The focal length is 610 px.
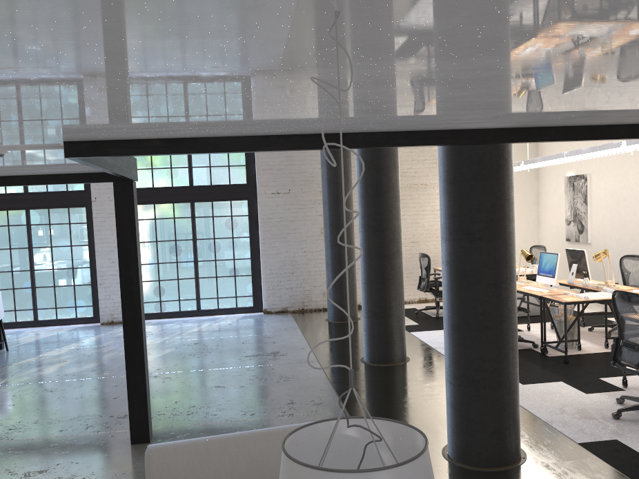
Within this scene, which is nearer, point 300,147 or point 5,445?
point 300,147

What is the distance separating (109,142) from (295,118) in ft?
3.46

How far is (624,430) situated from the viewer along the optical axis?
4.89 metres

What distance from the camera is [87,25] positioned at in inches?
52.8

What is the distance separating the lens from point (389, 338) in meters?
7.35

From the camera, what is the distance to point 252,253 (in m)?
11.8

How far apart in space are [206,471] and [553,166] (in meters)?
10.4

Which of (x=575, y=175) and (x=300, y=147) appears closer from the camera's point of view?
(x=300, y=147)

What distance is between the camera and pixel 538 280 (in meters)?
8.27

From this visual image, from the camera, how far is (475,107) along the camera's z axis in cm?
269

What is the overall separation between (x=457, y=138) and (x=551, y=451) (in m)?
2.62

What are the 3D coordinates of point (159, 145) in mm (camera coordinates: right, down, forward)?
(-835, -493, 3202)

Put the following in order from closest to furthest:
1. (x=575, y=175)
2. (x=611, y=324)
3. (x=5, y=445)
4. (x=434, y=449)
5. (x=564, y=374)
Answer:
(x=434, y=449)
(x=5, y=445)
(x=564, y=374)
(x=611, y=324)
(x=575, y=175)

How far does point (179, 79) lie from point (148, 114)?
2.11ft

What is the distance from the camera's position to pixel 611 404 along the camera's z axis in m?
5.55

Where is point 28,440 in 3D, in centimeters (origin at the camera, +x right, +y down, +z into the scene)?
(-254, 176, 527)

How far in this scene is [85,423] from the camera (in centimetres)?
567

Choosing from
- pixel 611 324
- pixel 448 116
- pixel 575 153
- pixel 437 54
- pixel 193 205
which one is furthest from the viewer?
pixel 193 205

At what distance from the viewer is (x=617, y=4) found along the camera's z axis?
138 cm

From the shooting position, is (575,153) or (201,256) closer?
(575,153)

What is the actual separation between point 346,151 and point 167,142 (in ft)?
24.1

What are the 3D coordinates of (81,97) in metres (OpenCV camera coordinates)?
(-0.81, -0.48, 2.09)

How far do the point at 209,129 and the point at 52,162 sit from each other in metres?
1.74
